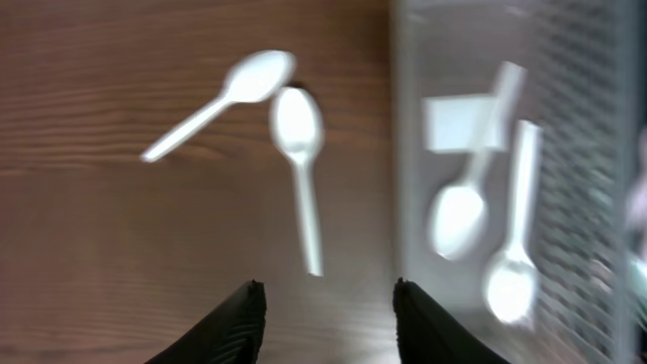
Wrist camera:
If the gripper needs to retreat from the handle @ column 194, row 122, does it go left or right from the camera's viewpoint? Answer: right
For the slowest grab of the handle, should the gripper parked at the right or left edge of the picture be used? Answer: right
